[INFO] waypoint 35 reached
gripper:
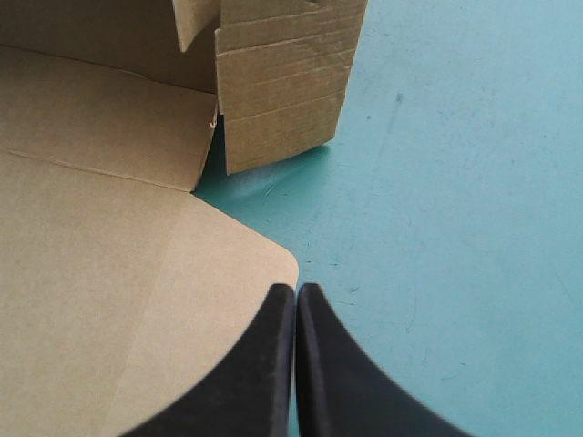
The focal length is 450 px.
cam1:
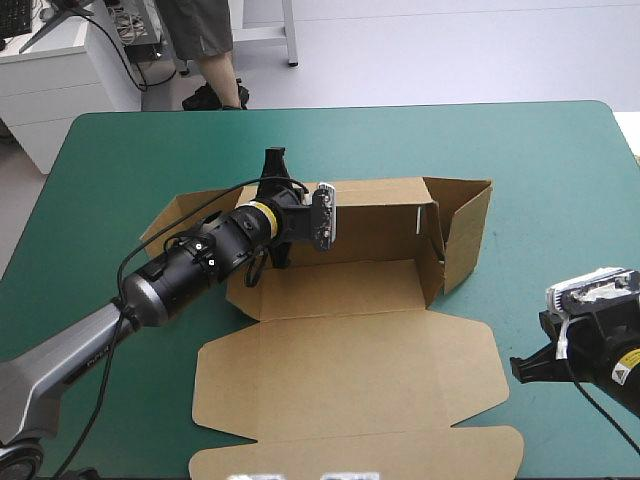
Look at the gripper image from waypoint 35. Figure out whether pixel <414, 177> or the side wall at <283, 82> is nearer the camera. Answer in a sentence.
Pretty sure it's the side wall at <283, 82>.
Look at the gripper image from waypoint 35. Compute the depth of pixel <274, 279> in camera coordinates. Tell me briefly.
About 32.8 centimetres from the camera.
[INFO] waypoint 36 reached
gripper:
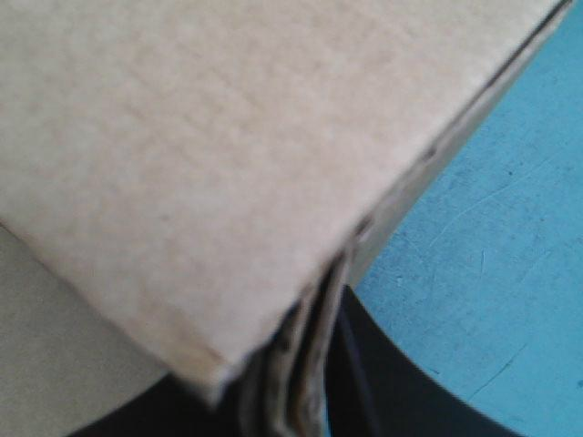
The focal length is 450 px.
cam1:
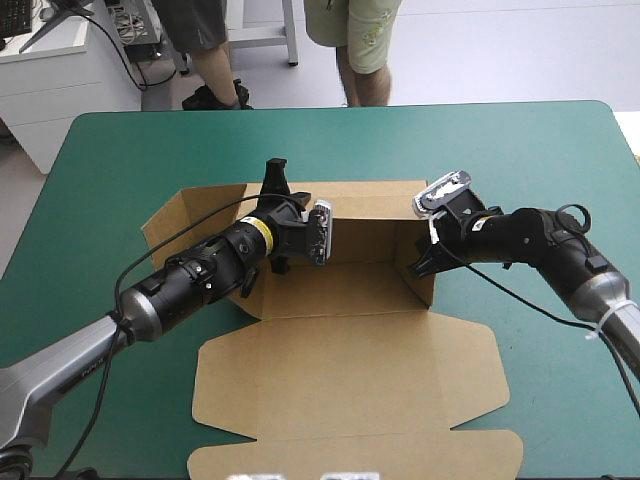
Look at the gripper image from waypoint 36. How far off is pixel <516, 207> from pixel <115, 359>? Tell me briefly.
Roughly 23.5 centimetres.
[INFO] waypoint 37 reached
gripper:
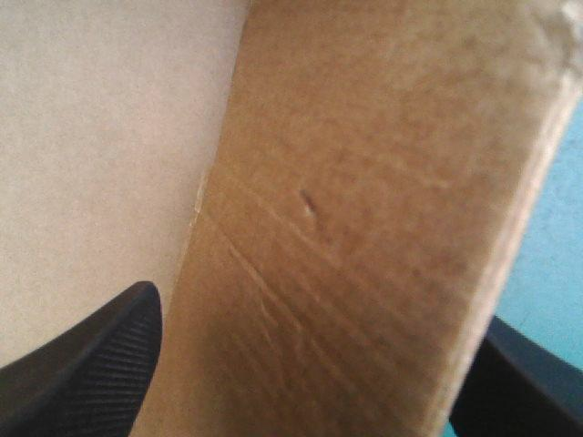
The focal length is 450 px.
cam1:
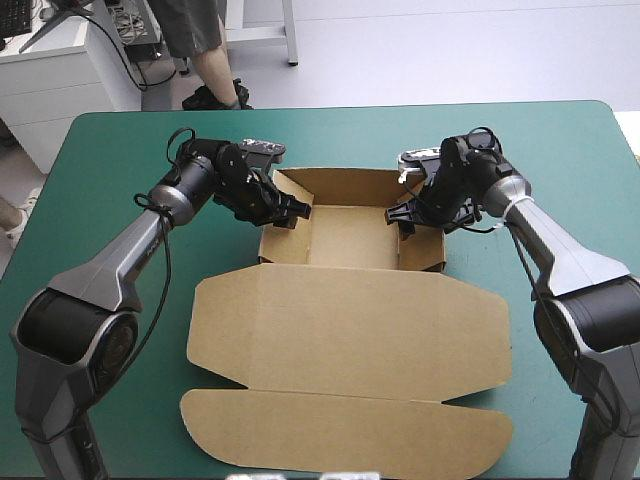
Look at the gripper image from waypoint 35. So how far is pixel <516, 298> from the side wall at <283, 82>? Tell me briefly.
Roughly 23.2 centimetres in a straight line.
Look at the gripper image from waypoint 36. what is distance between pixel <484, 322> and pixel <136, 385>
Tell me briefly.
Somewhere around 18.4 centimetres.
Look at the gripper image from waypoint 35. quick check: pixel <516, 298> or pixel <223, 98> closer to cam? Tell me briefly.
Closer: pixel <223, 98>
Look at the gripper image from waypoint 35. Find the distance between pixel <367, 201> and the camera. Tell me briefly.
36.2 centimetres.
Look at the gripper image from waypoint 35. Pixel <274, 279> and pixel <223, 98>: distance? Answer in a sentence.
It's about 13.5 centimetres.
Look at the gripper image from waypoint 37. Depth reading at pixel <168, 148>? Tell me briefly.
Maybe 16.8 centimetres.
